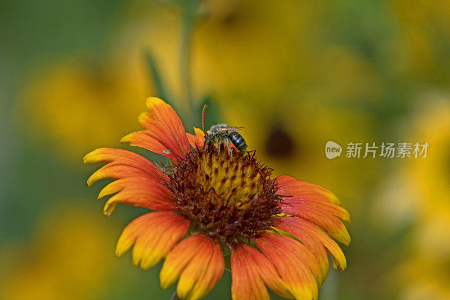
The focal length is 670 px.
**Question:** Kindly provide the distance between the orange and yellow flower at column 219, row 214 and the flower petal at column 121, row 165. Give it in mm. A rough figure will do. Just the number.
**Answer:** 22

**Question:** Estimate how far the bee at column 224, row 135 lies from the flower disc florets at column 225, row 193 in the physical scene. Give it in mm. A rough figure will do. Just the number.
**Answer:** 19

**Question:** wondering how long the bee is
Give it in mm. A rough figure will do. Just the number.
**Answer:** 11

**Question:** Edge to edge, how wide is the flower disc florets at column 225, row 193? Give it in mm. A rough figure will do. Just the number.
**Answer:** 24

**Question:** wondering how long the orange and yellow flower at column 219, row 214 is
Give it in mm. A rough figure will do. Just the number.
**Answer:** 57

